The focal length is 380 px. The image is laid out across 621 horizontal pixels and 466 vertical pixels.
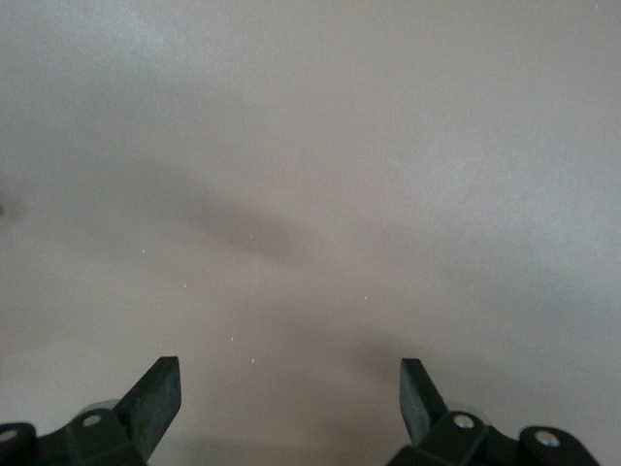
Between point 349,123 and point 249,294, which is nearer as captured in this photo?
point 349,123

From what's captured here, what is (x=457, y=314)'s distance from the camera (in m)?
0.30

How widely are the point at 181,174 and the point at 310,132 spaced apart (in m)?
0.10

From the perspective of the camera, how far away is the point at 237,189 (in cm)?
28.5

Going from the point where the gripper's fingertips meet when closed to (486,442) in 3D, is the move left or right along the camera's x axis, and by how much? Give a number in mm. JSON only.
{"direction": "right", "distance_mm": 56}

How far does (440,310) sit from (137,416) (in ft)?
0.80

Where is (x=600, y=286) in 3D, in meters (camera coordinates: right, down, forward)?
(0.226, 0.039, 0.293)

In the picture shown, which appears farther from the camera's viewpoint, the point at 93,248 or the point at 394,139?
the point at 93,248

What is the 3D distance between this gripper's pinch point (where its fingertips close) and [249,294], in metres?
0.15

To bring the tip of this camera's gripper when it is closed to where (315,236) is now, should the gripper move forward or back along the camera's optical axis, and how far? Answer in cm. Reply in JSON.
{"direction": "forward", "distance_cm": 12.7}

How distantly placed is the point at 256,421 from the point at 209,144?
0.24m

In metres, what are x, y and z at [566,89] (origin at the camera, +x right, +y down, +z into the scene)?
(0.177, -0.103, 0.261)

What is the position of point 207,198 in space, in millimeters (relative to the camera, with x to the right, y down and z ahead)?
(-81, -30, 287)

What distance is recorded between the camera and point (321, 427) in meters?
0.33

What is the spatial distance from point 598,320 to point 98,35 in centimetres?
43.6

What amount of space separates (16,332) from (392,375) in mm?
324

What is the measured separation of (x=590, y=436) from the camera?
12.82 inches

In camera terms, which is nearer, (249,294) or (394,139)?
(394,139)

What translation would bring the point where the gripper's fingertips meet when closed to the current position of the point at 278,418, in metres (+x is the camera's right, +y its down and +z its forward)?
(-0.020, 0.099, 0.167)

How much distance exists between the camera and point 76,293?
1.016ft

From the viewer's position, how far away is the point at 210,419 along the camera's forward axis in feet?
1.10

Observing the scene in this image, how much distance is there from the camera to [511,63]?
25.8cm

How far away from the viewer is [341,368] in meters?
0.32

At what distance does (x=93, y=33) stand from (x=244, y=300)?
0.22m

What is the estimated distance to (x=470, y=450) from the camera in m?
0.09
